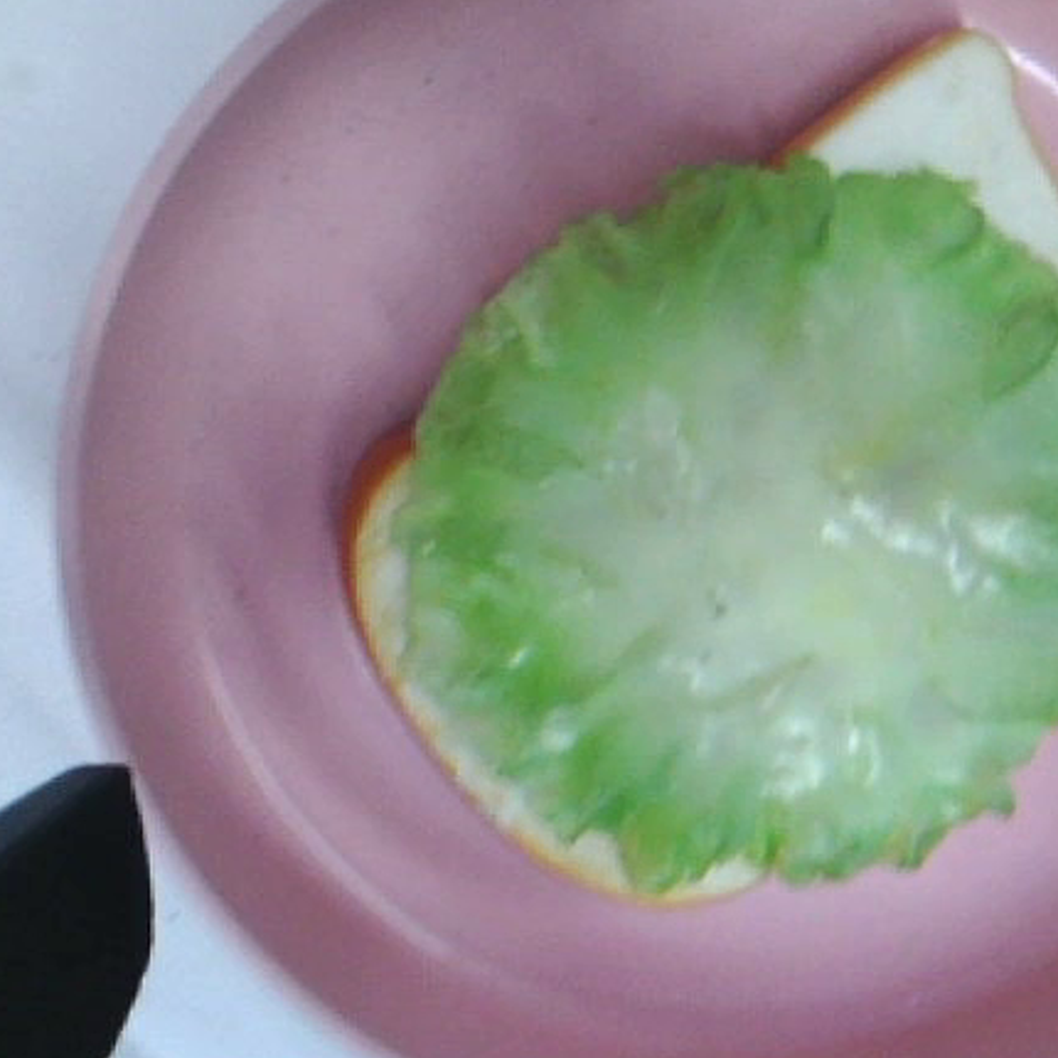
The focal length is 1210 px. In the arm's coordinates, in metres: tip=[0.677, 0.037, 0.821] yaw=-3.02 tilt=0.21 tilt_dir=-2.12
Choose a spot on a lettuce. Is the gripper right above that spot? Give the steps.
Lettuce: pixel (786, 517)
Where the gripper would land: (576, 670)
Gap right in the image ≈ 0.029 m
Gap up in the image ≈ 0.023 m
Image right, in the arm's axes = (cos(yaw), sin(yaw)) = (cos(-3.02), sin(-3.02)) = (-0.993, -0.121)
Image up, in the arm's axes = (-sin(yaw), cos(yaw)) = (0.121, -0.993)
Move = gap right * image right + gap up * image up = 0.029 * (-0.993, -0.121) + 0.023 * (0.121, -0.993) = (-0.026, -0.026) m
Goal = tip + move = (0.677, 0.037) + (-0.026, -0.026) = (0.651, 0.011) m
Distance to move = sqrt((-0.026)^2 + (-0.026)^2) = 0.037 m
Lined up (within 0.02 m)? 0.037 >= 0.02, so no
